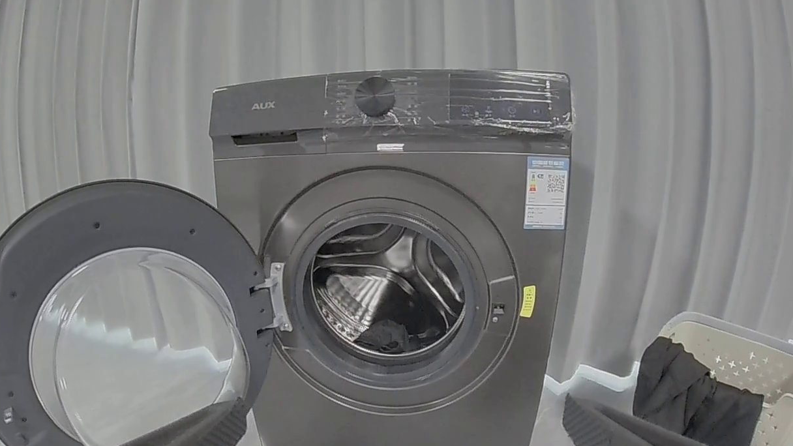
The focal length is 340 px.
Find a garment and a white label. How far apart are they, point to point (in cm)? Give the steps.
Garment: pixel (678, 396), depth ≈ 50.1 cm
White label: pixel (548, 173), depth ≈ 48.1 cm
Gap in the image plane ≈ 52.0 cm
Depth gap = 50.1 - 48.1 = 2.0 cm
Distance = √(gap in the image plane² + depth gap²) = √(52.0² + 2.0²) = 52.0 cm
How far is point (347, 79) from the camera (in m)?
0.49
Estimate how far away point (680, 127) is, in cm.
77.8
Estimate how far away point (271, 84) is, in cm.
50.5
